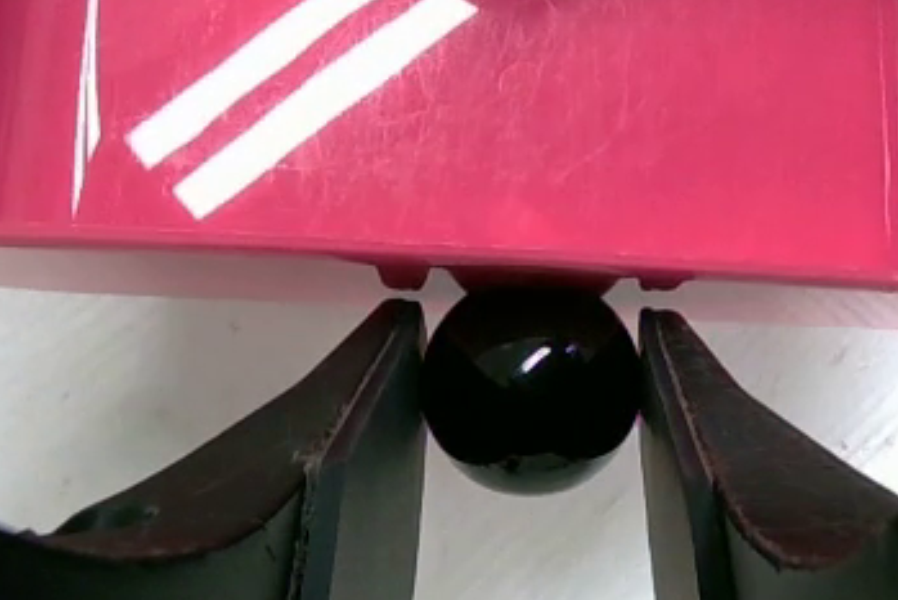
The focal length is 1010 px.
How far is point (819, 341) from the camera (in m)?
0.246
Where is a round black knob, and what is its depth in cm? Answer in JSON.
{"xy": [531, 377], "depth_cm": 12.9}
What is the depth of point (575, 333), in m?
0.133
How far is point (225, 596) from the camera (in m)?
0.061
